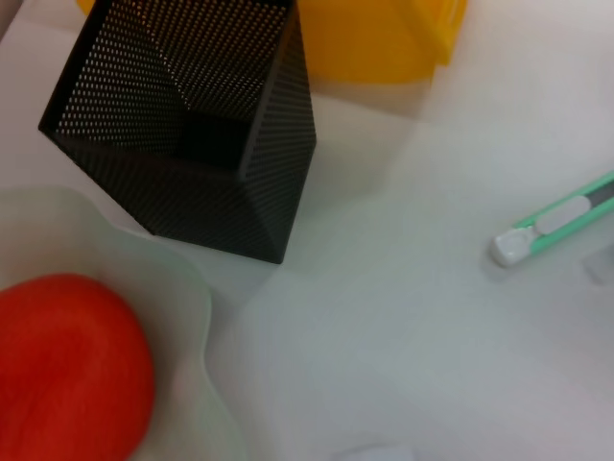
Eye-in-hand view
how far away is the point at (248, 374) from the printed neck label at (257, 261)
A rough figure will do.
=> No printed neck label visible.
How far is the point at (215, 360) from where the picture was taken? A rough figure will do.
=> Roughly 278 mm.
